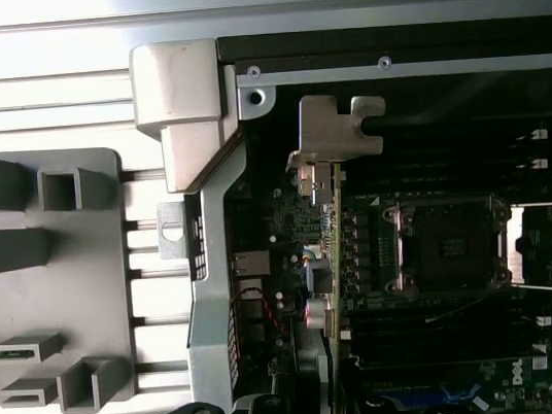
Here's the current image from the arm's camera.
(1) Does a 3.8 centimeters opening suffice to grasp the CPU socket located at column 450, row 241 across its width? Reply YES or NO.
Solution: NO
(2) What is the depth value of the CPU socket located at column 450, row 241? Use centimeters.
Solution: 30.6 centimeters
